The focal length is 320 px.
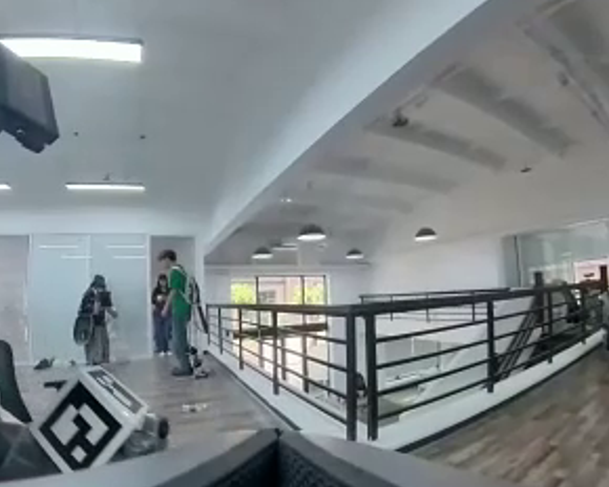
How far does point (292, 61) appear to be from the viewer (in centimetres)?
262.9

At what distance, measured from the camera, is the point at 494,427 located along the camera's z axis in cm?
197.1

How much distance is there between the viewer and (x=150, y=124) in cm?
431.3

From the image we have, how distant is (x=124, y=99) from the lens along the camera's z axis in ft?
11.83

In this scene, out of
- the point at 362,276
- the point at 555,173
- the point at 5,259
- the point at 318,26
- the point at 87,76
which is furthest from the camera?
the point at 362,276

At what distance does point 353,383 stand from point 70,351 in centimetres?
533.3

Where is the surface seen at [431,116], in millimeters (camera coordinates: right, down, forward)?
(1925, -1940, 4559)

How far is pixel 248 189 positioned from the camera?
3.64 metres

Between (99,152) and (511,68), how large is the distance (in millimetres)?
6222

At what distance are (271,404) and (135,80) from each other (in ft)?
12.81

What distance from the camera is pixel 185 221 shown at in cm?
581.6

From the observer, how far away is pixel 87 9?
214.5 cm

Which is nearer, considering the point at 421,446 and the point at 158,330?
the point at 421,446

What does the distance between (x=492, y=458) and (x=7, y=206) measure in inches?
292.51

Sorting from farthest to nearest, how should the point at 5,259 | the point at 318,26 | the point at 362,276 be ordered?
1. the point at 362,276
2. the point at 5,259
3. the point at 318,26

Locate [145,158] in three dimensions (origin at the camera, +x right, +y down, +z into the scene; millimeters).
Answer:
(-2840, -1588, 5295)

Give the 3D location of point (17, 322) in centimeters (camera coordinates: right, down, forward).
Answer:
(-507.0, 129.5, 425.0)

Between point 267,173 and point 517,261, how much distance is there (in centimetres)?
641.3

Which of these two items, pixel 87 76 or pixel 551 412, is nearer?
pixel 551 412

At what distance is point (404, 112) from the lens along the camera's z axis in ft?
11.31

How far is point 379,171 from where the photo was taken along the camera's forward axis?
6.06 meters

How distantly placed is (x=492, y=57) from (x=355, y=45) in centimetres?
239.7
